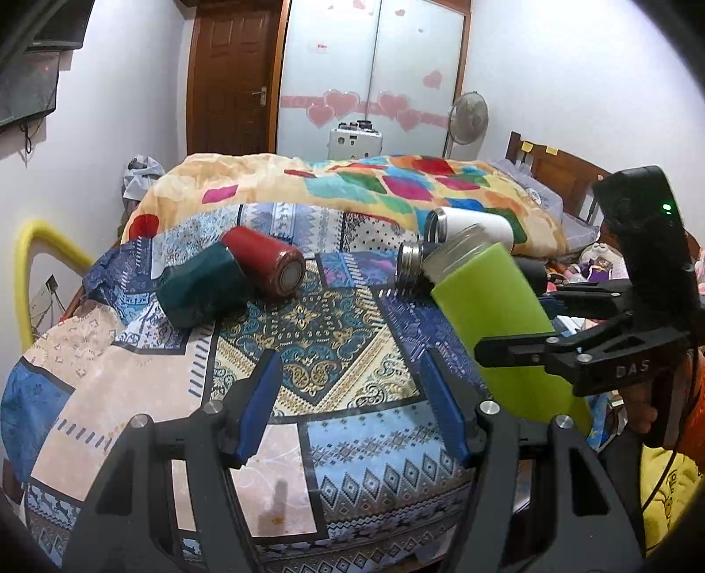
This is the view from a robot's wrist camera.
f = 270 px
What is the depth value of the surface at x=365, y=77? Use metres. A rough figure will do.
Approximately 1.65 m.
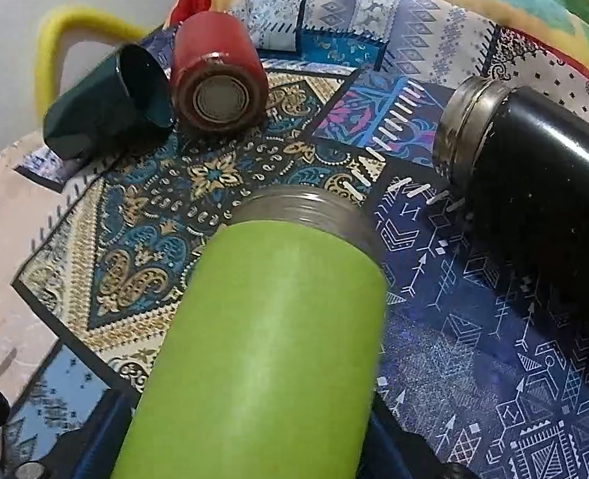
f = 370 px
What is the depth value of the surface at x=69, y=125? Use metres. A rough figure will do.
Approximately 0.21 m.
